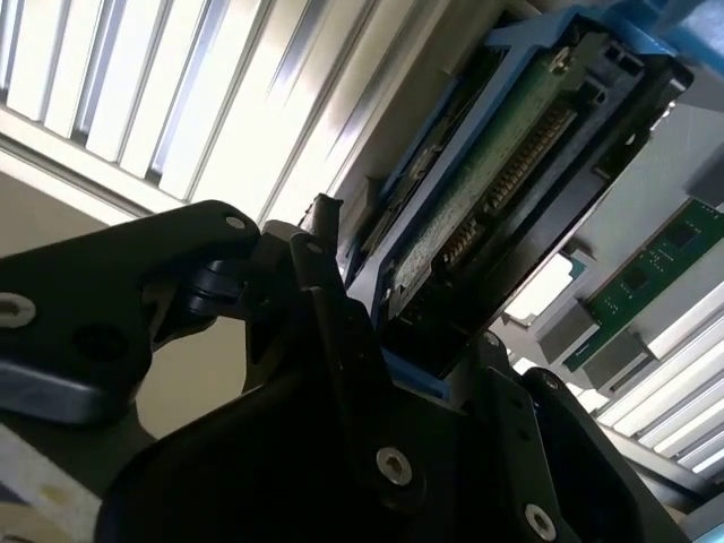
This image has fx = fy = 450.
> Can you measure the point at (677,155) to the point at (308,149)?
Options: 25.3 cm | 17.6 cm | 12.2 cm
17.6 cm
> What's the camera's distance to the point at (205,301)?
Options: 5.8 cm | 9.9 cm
9.9 cm
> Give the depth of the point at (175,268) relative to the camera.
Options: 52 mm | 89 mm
89 mm
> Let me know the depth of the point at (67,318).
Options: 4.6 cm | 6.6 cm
6.6 cm
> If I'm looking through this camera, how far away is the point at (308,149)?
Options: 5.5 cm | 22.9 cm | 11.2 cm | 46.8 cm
22.9 cm
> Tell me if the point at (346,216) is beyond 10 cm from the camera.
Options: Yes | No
Yes
